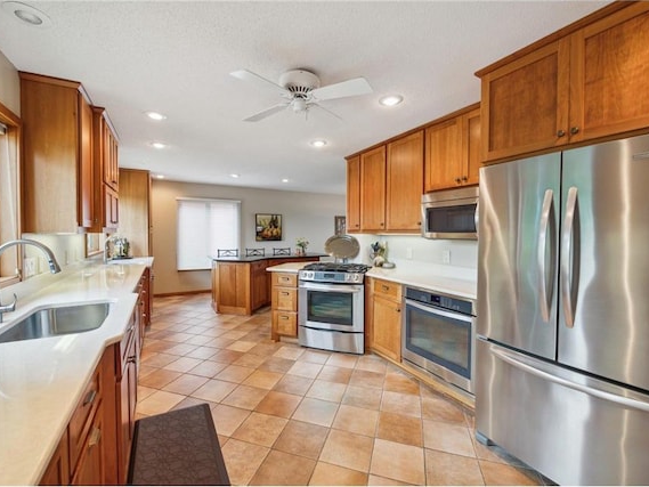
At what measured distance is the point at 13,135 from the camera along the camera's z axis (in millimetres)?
1855

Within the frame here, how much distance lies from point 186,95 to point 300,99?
0.90 meters

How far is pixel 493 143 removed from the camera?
1.88m

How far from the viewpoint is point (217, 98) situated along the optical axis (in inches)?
89.5

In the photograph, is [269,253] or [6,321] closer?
[6,321]

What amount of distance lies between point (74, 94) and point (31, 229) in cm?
97

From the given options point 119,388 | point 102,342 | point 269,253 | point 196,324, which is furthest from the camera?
point 269,253

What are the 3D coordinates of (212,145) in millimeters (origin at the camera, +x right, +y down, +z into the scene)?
(-1317, -1148, 3539)

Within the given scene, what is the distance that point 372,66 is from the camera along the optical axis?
1.88 meters

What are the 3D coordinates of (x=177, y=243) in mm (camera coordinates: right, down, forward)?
(-2984, 1, 6077)

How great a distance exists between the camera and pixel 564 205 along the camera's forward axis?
150cm

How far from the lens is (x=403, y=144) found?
323 centimetres

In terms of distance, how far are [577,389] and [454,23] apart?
183 centimetres

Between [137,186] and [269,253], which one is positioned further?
[269,253]

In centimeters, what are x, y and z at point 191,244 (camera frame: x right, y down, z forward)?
(-277, 2, 622)

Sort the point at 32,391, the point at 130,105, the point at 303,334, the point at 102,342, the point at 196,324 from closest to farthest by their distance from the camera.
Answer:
the point at 32,391 → the point at 102,342 → the point at 130,105 → the point at 303,334 → the point at 196,324

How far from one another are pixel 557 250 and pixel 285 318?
111 inches

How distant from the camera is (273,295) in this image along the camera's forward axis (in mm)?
3771

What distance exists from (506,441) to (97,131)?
3.59 metres

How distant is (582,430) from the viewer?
1470 millimetres

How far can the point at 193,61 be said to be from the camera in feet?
5.84

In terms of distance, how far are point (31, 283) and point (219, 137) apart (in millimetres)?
2059

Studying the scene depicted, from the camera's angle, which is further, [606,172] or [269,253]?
[269,253]
